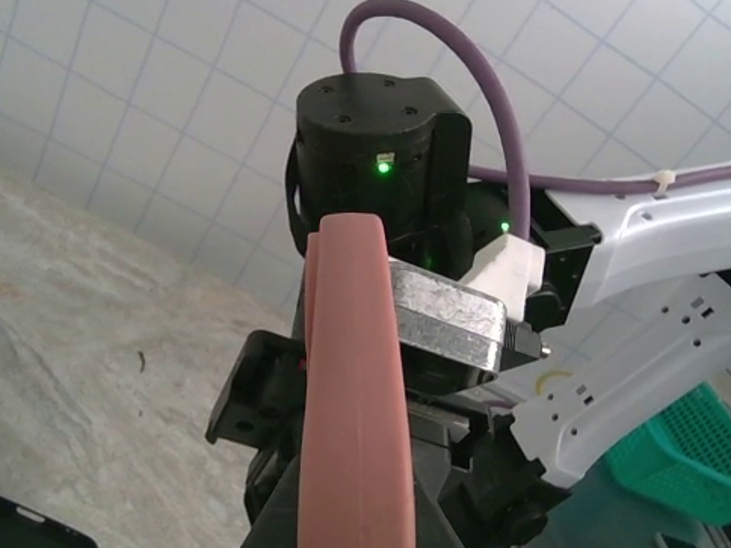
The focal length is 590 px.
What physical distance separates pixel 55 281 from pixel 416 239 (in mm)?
429

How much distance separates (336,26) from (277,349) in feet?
1.688

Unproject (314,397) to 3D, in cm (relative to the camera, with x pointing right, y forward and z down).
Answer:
(-0.7, 7.7, 1.6)

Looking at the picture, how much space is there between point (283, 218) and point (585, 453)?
44.6 centimetres

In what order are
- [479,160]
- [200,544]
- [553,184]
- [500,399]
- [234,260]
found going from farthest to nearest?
1. [500,399]
2. [234,260]
3. [479,160]
4. [200,544]
5. [553,184]

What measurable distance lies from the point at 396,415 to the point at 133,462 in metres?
0.437

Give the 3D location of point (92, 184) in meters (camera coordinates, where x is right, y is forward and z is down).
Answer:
(-0.340, 0.723, -0.111)

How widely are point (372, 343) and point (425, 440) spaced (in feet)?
0.447

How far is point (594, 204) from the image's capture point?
0.324m

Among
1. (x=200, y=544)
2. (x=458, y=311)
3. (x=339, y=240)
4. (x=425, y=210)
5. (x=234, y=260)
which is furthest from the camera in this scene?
(x=234, y=260)

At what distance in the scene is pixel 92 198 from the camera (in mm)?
732

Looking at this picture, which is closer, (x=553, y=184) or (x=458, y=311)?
(x=458, y=311)

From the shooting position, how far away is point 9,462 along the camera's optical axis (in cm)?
39.6

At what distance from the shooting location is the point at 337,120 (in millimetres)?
229

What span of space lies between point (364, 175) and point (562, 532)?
60.6 centimetres

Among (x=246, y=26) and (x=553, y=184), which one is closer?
(x=553, y=184)

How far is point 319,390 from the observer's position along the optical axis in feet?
0.253

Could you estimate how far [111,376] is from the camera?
0.501m

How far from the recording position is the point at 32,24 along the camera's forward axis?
63.2cm

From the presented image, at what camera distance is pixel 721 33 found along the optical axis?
0.641 meters

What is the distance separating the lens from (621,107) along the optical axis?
0.678 metres

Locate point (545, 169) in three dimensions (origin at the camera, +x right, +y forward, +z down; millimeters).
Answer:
(214, 714, -124)

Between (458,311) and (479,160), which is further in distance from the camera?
(479,160)
